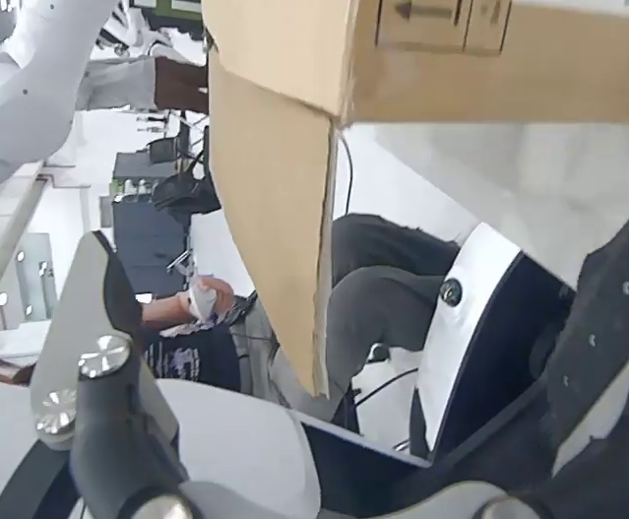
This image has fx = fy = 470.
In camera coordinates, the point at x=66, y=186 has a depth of 5.90 m.
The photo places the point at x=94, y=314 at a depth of 0.10 m.
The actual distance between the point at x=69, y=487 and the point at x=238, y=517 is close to 0.04 m.
